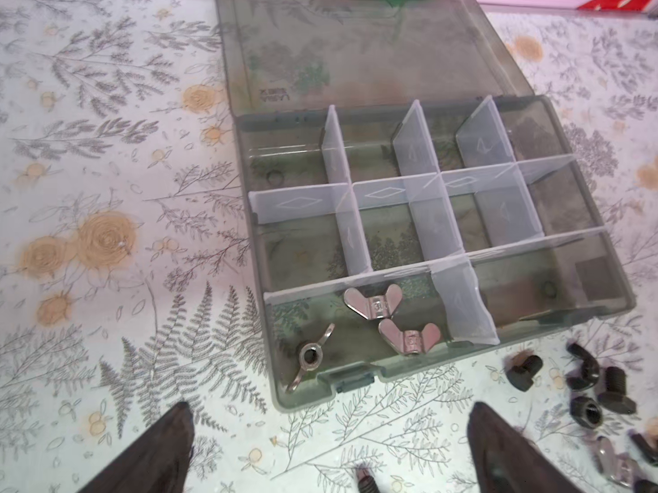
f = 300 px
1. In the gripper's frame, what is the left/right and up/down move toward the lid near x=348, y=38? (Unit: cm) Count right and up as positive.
[2.3, 13.0]
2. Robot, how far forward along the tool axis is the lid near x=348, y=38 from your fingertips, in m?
0.331
